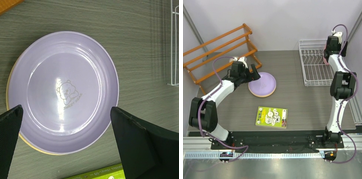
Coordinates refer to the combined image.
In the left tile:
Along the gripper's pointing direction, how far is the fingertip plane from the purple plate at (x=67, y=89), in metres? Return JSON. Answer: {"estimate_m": 0.082}
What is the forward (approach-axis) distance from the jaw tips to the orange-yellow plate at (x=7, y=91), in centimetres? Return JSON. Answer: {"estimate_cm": 4.2}
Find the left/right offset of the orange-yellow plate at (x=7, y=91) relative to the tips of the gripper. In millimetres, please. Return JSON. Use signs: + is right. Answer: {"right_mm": -81}
